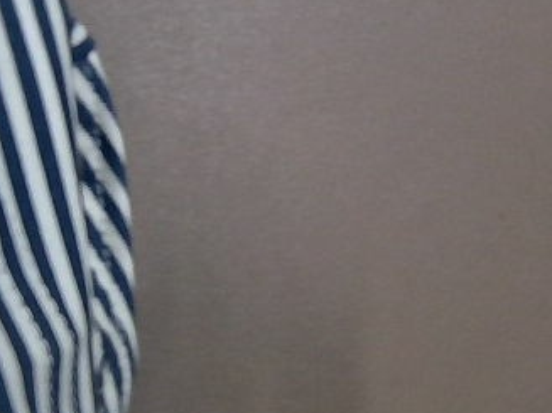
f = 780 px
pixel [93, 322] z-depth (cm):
15.3
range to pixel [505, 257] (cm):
21.9
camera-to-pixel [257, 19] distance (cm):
19.5
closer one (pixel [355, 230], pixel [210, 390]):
pixel [210, 390]
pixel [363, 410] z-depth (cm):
18.8
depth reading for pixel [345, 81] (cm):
20.4
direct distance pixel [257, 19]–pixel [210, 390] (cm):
9.0
